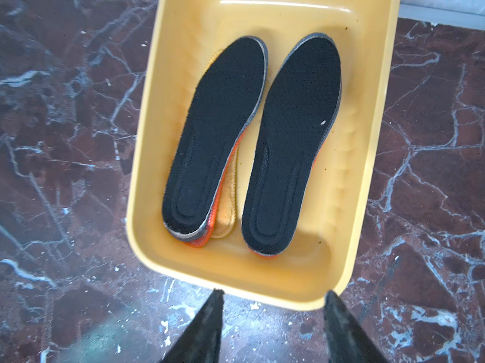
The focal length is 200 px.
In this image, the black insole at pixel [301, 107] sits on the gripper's right.
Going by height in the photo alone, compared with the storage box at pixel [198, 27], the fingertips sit lower.
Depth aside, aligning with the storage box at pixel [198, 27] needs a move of 10.1cm left and 14.0cm up.
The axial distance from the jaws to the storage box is 27.1cm.
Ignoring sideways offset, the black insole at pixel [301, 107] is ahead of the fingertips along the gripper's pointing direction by 18.4cm.
